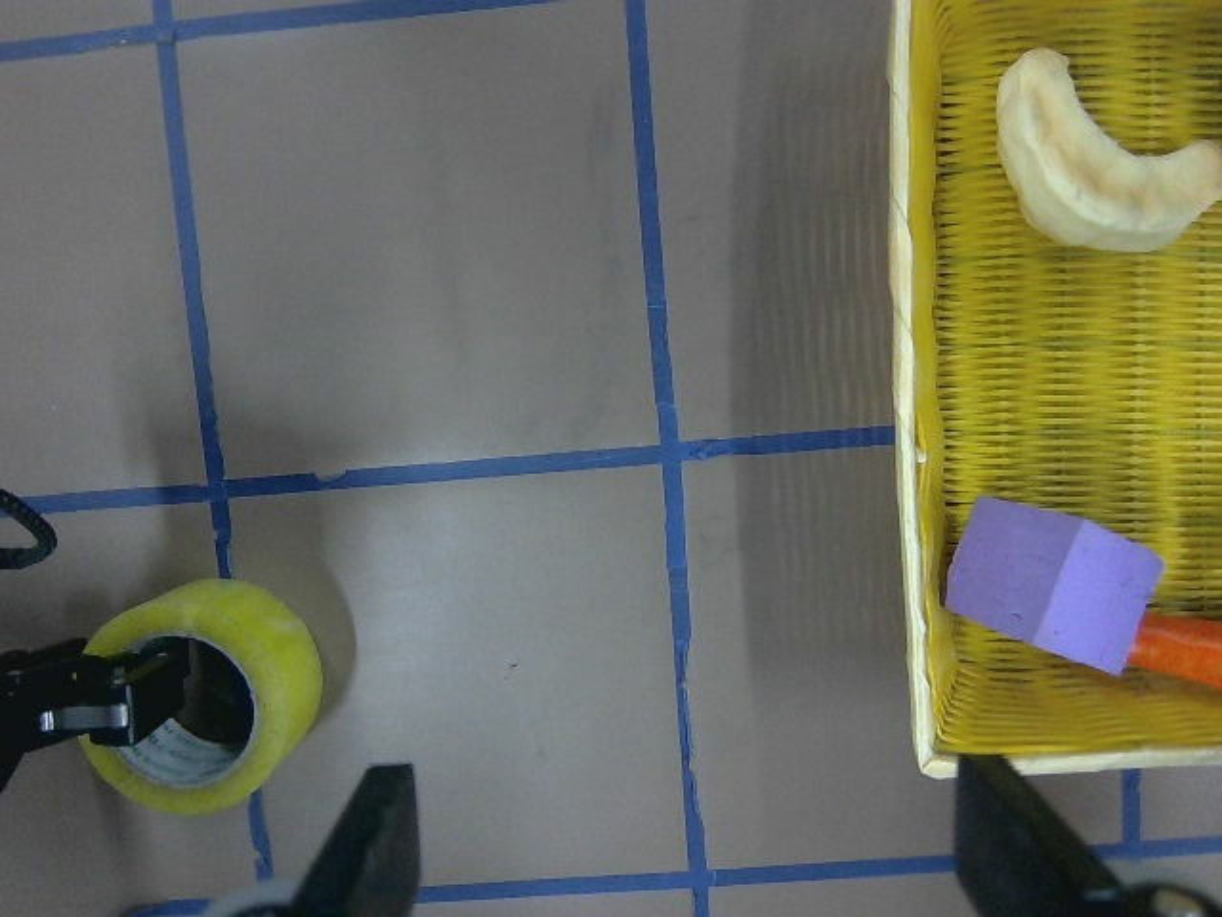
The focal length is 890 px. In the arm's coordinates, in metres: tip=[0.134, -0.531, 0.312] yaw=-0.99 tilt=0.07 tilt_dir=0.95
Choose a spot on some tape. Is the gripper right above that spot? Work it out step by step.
Tape: pixel (180, 772)
Going straight down, the gripper lands at: (658, 546)
Gap right in the picture: about -0.247 m
Gap up in the picture: about -0.109 m
Picture right, in the arm's axes = (cos(yaw), sin(yaw)) = (cos(-0.99), sin(-0.99)) = (0.549, -0.836)
Picture up, in the arm's axes = (-sin(yaw), cos(yaw)) = (0.836, 0.549)
Move = gap right * picture right + gap up * picture up = -0.247 * (0.549, -0.836) + (-0.109) * (0.836, 0.549) = (-0.227, 0.147) m
New position = tip + move = (0.134, -0.531) + (-0.227, 0.147) = (-0.093, -0.384) m
Distance to move = sqrt((-0.227)^2 + 0.147^2) = 0.270 m
Lined up (within 0.02 m)? 0.270 >= 0.02, so no
